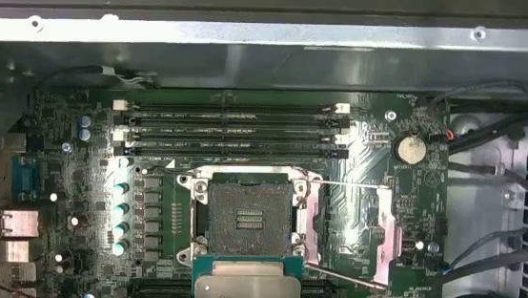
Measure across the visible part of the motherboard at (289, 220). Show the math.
Actual span ≈ 30.5 cm
Endpoints: (3, 216), (446, 223)
Apparent span = √((446 - 3)² + (223 - 216)²) = 443 px
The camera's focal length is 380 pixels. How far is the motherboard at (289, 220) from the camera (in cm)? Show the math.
Depth = focal length × actual span / apparent span = 380 × 30.5 / 443 = 26.2 cm
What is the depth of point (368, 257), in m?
0.277
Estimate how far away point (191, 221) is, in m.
0.265
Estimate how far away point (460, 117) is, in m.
0.290
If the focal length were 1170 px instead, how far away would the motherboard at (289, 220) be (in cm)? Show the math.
Depth = focal length × actual span / apparent span = 1170 × 30.5 / 443 = 80.6 cm
